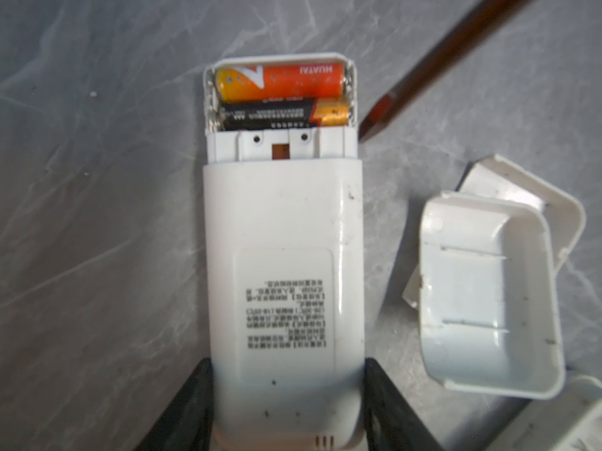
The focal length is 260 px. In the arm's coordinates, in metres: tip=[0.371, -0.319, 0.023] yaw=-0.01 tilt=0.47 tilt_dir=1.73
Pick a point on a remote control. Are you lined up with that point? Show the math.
Remote control: at (283, 246)
Going straight down, the gripper lands at: (287, 375)
Gap right in the image ≈ 0.000 m
Gap up in the image ≈ 0.044 m
Image right, in the arm's axes = (cos(yaw), sin(yaw)) = (cos(-0.01), sin(-0.01)) = (1.000, -0.010)
Image up, in the arm's axes = (-sin(yaw), cos(yaw)) = (0.010, 1.000)
Move = gap right × image right + gap up × image up = 0.000 × (1.000, -0.010) + 0.044 × (0.010, 1.000) = (0.000, 0.044) m
New position = tip + move = (0.371, -0.319) + (0.000, 0.044) = (0.371, -0.275) m
Length of the move = √(0.000² + 0.044²) = 0.044 m
Lined up (within 0.02 m)? 0.044 ≥ 0.02, so no
